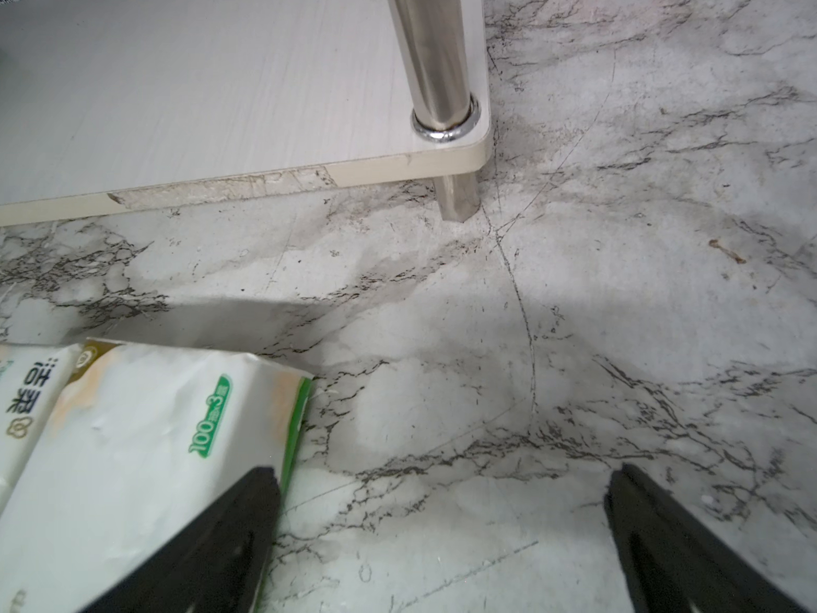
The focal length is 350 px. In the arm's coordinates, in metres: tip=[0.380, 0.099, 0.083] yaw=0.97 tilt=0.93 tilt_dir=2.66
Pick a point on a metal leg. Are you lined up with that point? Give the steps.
Metal leg: pixel (425, 8)
Going straight down, the gripper lands at: (468, 485)
Error right in the picture ≈ 0.000 m
Error up in the picture ≈ 0.129 m
Picture right, in the arm's axes = (cos(yaw), sin(yaw)) = (cos(0.97), sin(0.97)) = (0.565, 0.825)
Picture up, in the arm's axes = (-sin(yaw), cos(yaw)) = (-0.825, 0.565)
Move = error right * picture right + error up * picture up = 0.000 * (0.565, 0.825) + 0.129 * (-0.825, 0.565) = (-0.106, 0.073) m
Goal = tip + move = (0.380, 0.099) + (-0.106, 0.073) = (0.274, 0.172) m
Distance to move = sqrt((-0.106)^2 + 0.073^2) = 0.129 m
Lined up (within 0.02 m)? 0.129 >= 0.02, so no
